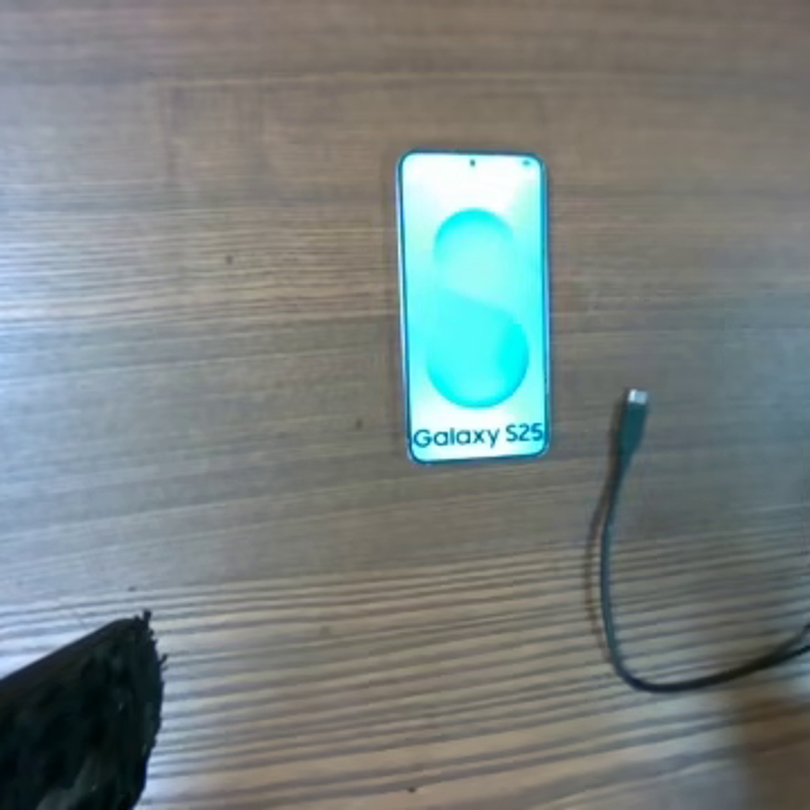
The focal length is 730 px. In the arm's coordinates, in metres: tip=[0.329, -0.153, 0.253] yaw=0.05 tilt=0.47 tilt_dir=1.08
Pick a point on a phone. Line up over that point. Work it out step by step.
Phone: at (471, 192)
Going straight down, the gripper lands at: (372, 447)
Error right in the picture ≈ 0.045 m
Error up in the picture ≈ 0.120 m
Picture right, in the arm's axes = (cos(yaw), sin(yaw)) = (cos(0.05), sin(0.05)) = (0.999, 0.050)
Picture up, in the arm's axes = (-sin(yaw), cos(yaw)) = (-0.050, 0.999)
Move = error right × picture right + error up × picture up = 0.045 × (0.999, 0.050) + 0.120 × (-0.050, 0.999) = (0.039, 0.122) m
New position = tip + move = (0.329, -0.153) + (0.039, 0.122) = (0.368, -0.031) m
Length of the move = √(0.039² + 0.122²) = 0.128 m
Lined up already (within 0.02 m)? 0.128 ≥ 0.02, so no
